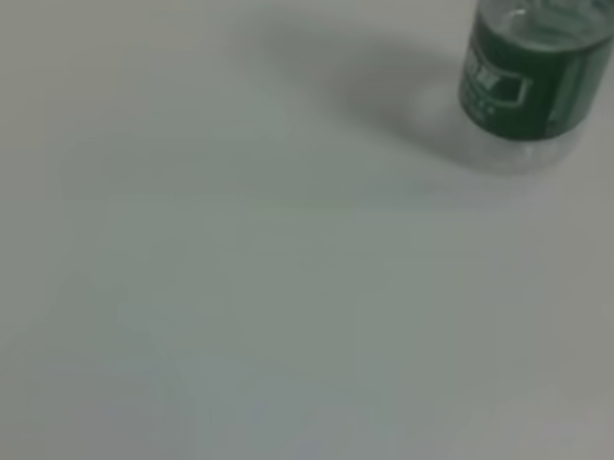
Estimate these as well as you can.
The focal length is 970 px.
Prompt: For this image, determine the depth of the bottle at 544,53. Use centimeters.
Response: 37.0cm

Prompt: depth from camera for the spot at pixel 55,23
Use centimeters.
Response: 47.5cm

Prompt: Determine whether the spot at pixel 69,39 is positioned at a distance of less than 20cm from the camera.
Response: no

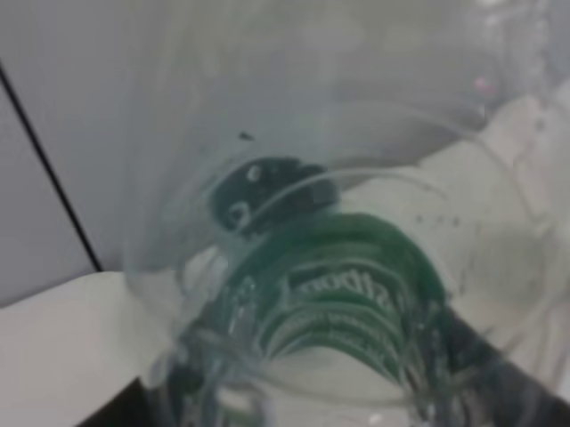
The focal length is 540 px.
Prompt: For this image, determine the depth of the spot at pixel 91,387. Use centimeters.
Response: 25.9cm

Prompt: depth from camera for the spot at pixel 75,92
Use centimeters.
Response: 27.7cm

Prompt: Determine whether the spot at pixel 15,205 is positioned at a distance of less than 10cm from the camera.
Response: no

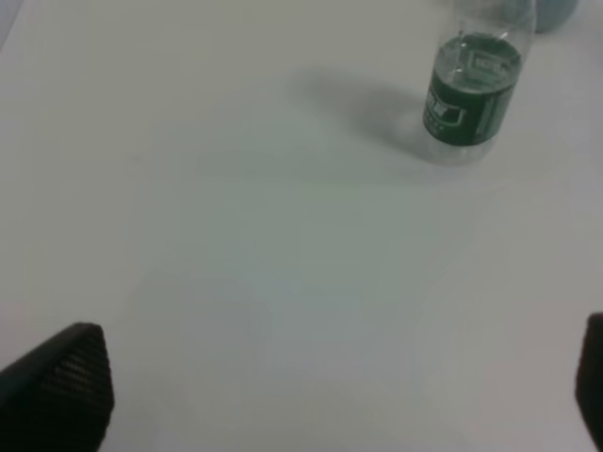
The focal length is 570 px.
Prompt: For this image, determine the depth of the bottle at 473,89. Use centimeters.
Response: 36.1cm

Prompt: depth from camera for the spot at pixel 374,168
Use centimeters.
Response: 40.5cm

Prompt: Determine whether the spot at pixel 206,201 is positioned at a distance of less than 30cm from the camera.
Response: no

